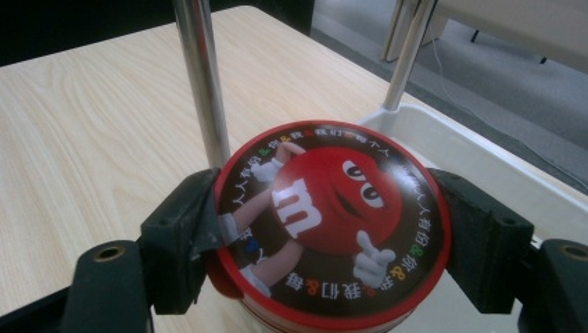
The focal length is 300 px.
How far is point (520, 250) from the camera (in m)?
0.07
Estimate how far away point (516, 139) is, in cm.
143.6
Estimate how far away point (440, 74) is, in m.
1.76
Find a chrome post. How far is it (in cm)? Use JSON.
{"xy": [200, 79], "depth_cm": 11.7}
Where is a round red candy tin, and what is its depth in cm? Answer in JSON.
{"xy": [332, 225], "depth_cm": 7.6}
